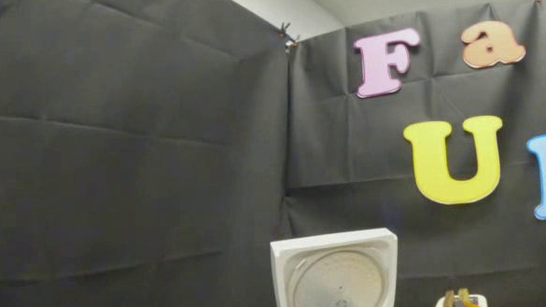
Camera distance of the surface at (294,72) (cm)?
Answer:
~151.7cm
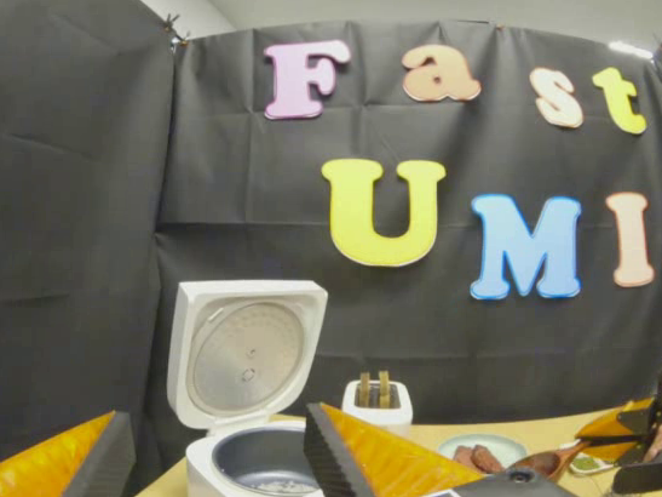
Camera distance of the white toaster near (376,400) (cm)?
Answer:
~73.7cm
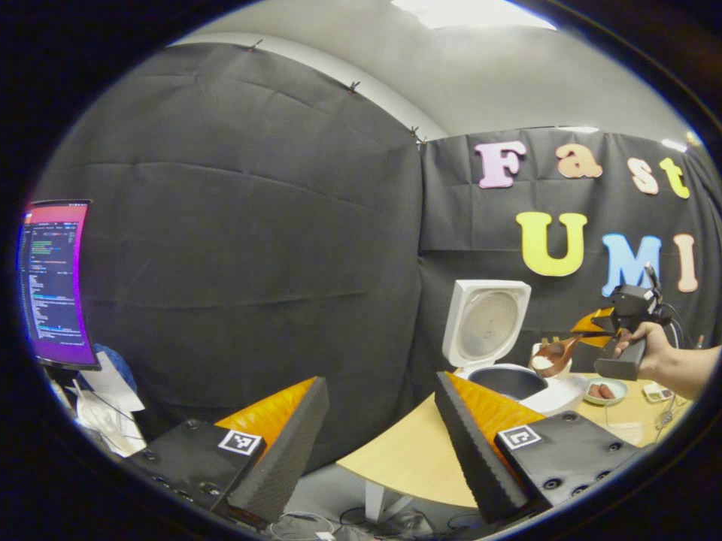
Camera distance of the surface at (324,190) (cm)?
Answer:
~84.6cm
